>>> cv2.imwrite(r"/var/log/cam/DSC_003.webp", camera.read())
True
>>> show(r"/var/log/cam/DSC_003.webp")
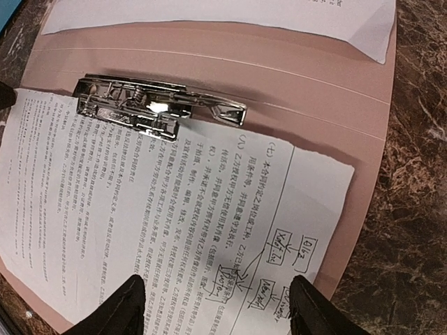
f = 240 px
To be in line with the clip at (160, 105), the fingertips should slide 0.03 m left.
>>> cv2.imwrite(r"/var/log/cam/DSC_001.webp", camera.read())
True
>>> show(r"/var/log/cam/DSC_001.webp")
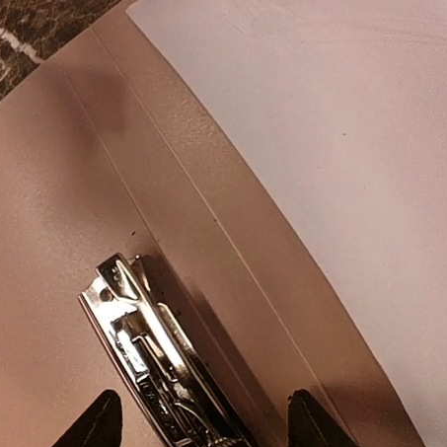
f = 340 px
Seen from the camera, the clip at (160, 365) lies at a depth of 0.10 m.
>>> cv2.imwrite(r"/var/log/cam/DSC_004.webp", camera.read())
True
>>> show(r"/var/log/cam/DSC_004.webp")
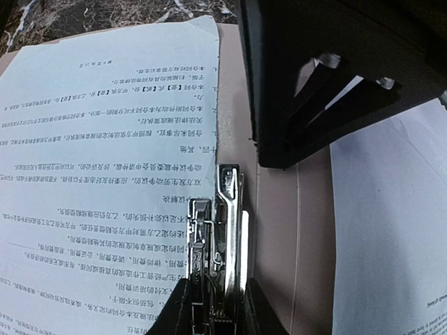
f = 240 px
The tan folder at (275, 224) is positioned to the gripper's right.
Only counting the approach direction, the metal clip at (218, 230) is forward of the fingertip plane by 0.02 m.
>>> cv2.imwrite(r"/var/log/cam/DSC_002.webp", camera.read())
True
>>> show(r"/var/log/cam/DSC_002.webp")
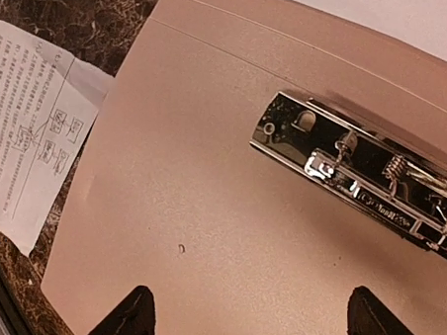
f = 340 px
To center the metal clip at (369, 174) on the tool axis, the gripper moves 0.05 m right and 0.01 m up.
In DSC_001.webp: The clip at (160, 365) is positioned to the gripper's left.
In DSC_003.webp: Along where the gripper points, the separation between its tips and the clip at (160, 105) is 0.06 m.
